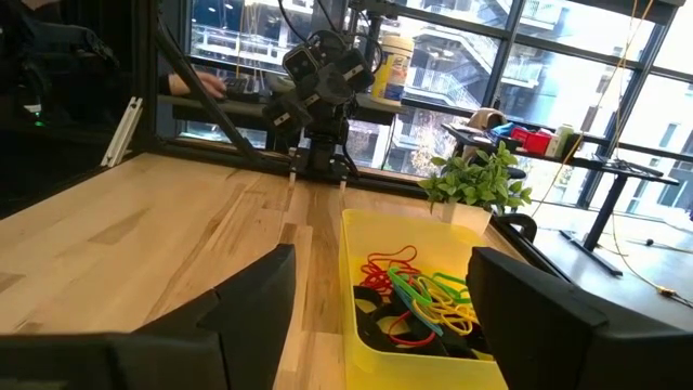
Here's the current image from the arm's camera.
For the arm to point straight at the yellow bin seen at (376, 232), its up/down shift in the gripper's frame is 16 centimetres down.
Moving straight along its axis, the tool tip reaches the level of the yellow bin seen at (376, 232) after 34 centimetres.
